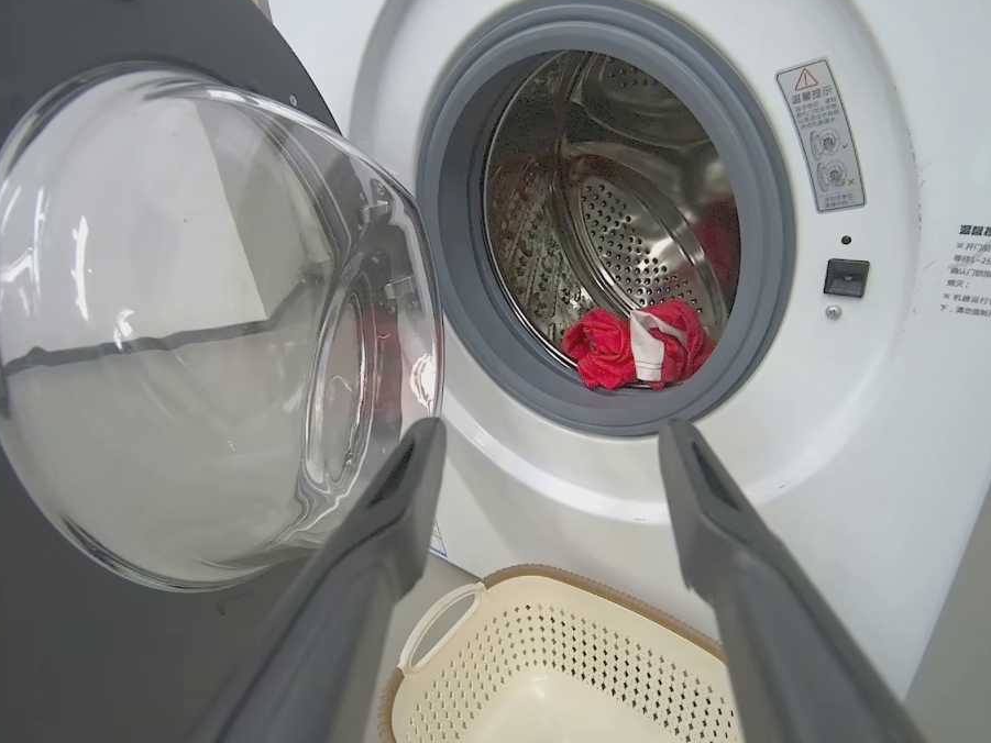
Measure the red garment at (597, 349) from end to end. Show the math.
Real size ≈ 8.1 cm
Opposite edges: (592, 311), (602, 386)
Size in pixels = √((602 - 592)² + (386 - 311)²) = 76 px
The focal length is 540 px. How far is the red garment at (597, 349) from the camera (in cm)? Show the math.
Distance = focal length × real size / size in pixels = 540 × 8.1 / 76 = 57.6 cm
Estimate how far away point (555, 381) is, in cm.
56.6
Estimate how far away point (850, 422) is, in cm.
35.2
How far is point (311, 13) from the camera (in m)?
0.471
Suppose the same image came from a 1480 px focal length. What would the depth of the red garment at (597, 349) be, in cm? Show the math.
Distance = focal length × real size / size in pixels = 1480 × 8.1 / 76 = 157.7 cm
